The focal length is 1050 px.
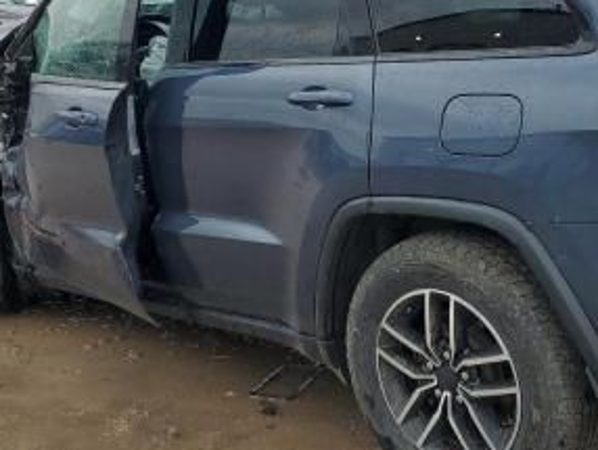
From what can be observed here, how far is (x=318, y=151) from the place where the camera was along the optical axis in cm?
328

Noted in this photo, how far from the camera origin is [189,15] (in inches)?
152

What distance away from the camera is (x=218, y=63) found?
372 cm

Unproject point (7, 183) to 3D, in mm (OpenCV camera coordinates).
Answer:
(-1291, -192, 4885)

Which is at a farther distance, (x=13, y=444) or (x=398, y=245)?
(x=13, y=444)

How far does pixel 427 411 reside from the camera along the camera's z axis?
3294 millimetres

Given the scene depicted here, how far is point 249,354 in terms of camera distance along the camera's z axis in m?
4.62

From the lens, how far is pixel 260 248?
3.60 meters

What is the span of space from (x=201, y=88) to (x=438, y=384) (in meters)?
1.35

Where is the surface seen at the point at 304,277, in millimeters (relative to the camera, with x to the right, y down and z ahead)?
(20, 169, 3446)

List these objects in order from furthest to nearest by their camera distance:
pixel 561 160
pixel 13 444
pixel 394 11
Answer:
1. pixel 13 444
2. pixel 394 11
3. pixel 561 160

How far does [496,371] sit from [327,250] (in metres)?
0.67

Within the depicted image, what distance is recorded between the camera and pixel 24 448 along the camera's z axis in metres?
3.86

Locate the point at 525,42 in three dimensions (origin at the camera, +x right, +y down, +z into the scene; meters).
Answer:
(0.62, -0.50, 2.78)

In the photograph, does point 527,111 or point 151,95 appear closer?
point 527,111

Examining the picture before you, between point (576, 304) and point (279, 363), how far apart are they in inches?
80.0

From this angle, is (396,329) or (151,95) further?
(151,95)

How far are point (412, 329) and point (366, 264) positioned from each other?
29 cm

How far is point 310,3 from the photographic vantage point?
3437 millimetres

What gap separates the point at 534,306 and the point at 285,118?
1.05 metres

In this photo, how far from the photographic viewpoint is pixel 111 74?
4.16 metres

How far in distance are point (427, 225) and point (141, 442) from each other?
1.40 m

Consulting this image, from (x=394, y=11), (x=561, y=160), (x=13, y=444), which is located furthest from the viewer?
(x=13, y=444)
